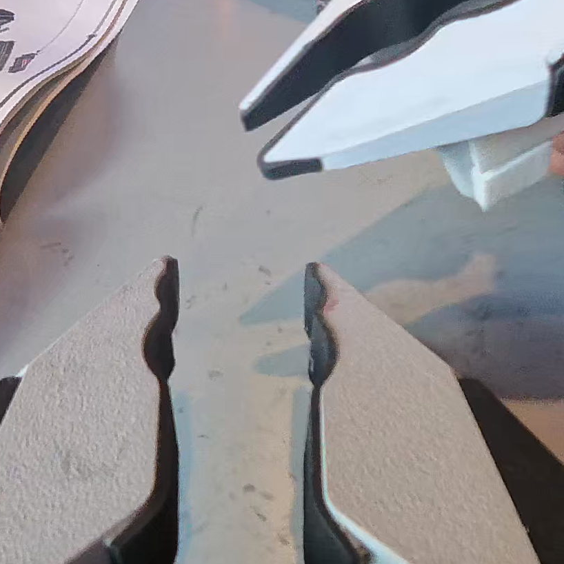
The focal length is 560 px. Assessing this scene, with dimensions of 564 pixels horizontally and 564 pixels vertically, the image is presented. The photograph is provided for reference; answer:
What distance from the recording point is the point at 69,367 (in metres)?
0.092

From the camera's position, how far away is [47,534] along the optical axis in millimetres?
65

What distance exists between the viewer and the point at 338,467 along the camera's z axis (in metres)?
0.077

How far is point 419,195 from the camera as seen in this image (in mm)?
238

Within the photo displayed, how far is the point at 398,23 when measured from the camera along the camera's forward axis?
0.151m

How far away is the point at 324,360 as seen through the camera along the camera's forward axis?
0.353 feet

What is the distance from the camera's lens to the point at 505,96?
12.3 cm

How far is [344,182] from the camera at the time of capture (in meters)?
0.245

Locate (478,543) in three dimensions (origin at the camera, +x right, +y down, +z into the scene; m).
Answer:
(0.024, 0.032, 0.068)

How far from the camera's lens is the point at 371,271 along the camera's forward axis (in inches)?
8.50

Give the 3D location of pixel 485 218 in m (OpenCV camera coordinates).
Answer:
(0.079, -0.023, 0.229)
